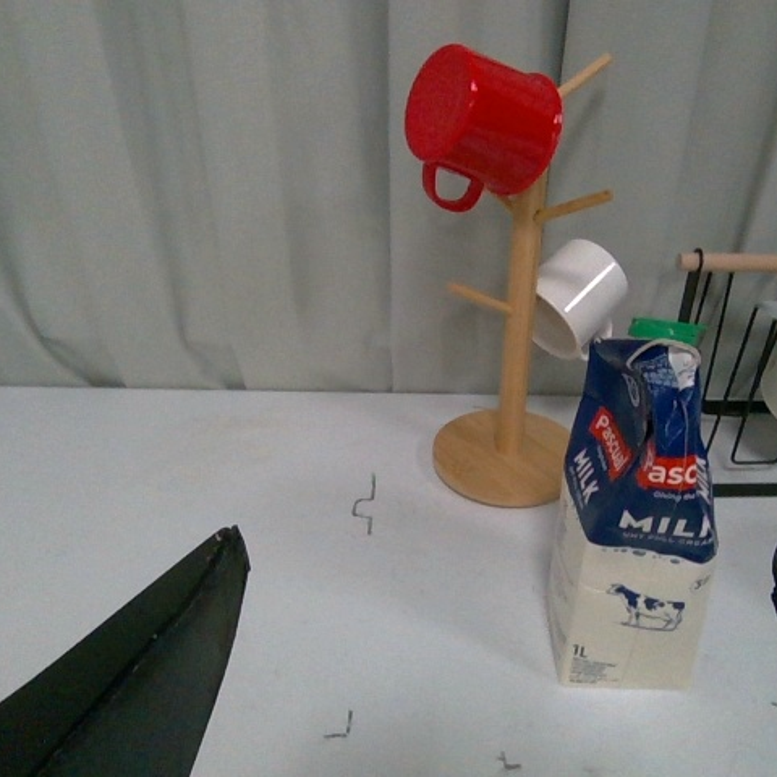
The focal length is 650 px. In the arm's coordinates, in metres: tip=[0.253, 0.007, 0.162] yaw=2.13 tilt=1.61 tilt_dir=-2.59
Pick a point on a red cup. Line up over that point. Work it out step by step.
Red cup: at (483, 120)
Spot straight below the gripper: below the image
Gap right in the image ~ 0.016 m
Gap up in the image ~ 0.301 m
Image right, in the arm's axes = (cos(yaw), sin(yaw)) = (cos(2.13), sin(2.13)) = (-0.531, 0.848)
Image up, in the arm's axes = (-sin(yaw), cos(yaw)) = (-0.848, -0.531)
Move = gap right * image right + gap up * image up = 0.016 * (-0.531, 0.848) + 0.301 * (-0.848, -0.531) = (-0.264, -0.146) m
Target = tip + move = (0.253, 0.007) + (-0.264, -0.146) = (-0.011, -0.139) m
Length of the move = sqrt((-0.264)**2 + (-0.146)**2) = 0.302 m
Lined up before moving (within 0.02 m)? 0.302 >= 0.02, so no
